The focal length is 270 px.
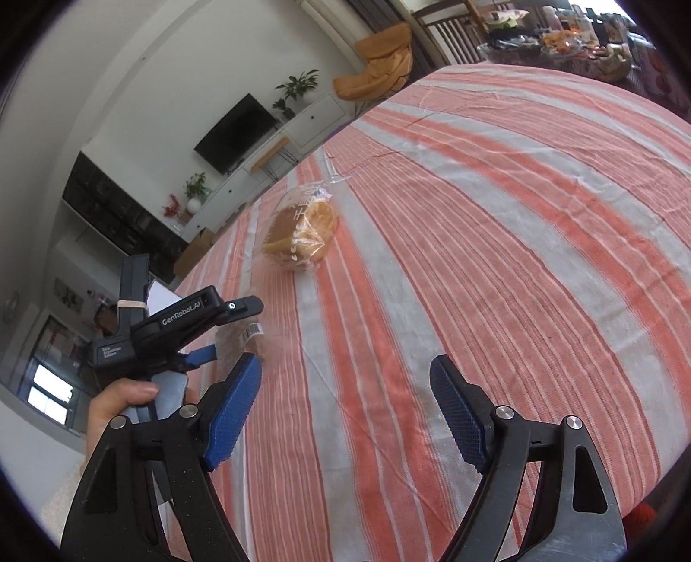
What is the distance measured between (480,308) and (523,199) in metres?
0.099

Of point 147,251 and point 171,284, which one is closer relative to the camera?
point 147,251

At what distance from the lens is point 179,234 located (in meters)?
2.769

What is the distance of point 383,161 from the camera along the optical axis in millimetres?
325

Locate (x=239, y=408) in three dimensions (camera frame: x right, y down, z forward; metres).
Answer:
(-0.038, 0.046, 0.087)

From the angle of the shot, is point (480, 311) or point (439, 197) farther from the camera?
point (439, 197)

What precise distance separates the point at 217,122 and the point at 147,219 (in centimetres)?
145.0

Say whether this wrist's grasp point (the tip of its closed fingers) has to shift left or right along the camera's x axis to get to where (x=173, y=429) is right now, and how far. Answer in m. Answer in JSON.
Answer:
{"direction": "left", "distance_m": 0.052}

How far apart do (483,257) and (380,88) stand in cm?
183.3

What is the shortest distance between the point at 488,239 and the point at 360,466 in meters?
0.173

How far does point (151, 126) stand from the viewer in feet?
6.560

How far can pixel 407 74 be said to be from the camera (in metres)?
1.387

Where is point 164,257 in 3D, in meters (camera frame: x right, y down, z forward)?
(-2.317, -0.376, 2.908)

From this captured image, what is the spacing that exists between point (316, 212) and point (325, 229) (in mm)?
21

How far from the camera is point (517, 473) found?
4.3cm

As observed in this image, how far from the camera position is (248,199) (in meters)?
2.697

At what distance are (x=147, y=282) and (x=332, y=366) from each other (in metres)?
0.170

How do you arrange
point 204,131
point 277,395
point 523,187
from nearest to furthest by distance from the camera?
point 523,187 → point 277,395 → point 204,131

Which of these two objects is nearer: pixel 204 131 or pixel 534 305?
pixel 534 305

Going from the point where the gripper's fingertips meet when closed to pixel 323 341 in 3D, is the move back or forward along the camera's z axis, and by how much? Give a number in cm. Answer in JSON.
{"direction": "forward", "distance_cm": 8.5}

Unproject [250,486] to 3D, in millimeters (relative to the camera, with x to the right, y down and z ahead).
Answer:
(-77, 169, 168)

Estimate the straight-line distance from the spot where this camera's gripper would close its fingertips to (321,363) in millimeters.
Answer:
79

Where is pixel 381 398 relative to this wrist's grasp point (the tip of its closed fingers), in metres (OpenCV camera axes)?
(0.024, 0.033, 0.026)

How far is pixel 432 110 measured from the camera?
0.337 m

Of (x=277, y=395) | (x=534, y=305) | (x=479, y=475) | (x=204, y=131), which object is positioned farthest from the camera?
(x=204, y=131)

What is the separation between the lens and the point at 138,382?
14.0 centimetres

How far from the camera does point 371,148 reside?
0.378 m
